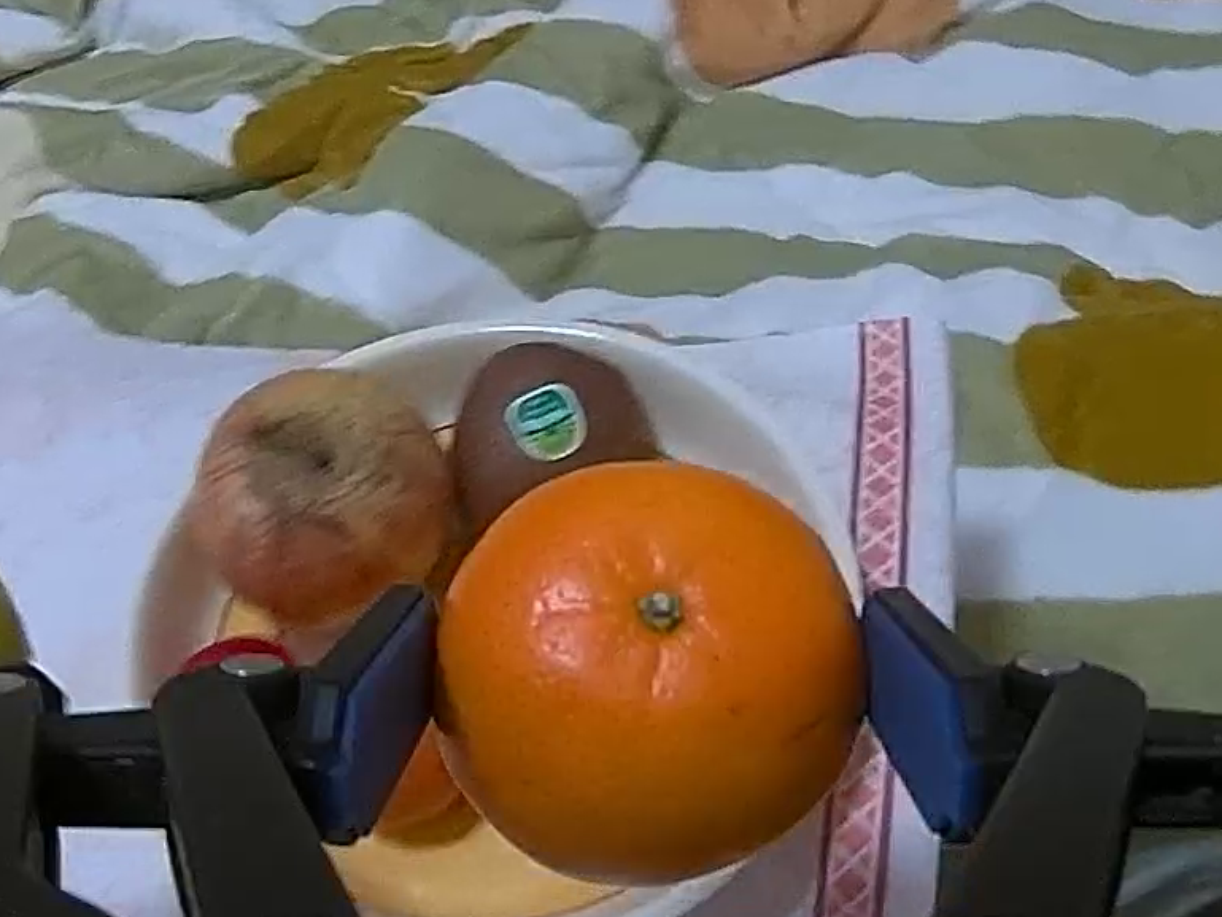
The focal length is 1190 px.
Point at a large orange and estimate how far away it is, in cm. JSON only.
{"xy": [649, 674], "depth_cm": 12.0}
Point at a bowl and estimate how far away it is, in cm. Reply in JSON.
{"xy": [455, 876], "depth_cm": 27.5}
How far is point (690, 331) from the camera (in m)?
0.626
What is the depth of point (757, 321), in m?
0.621
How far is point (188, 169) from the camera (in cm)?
78.6
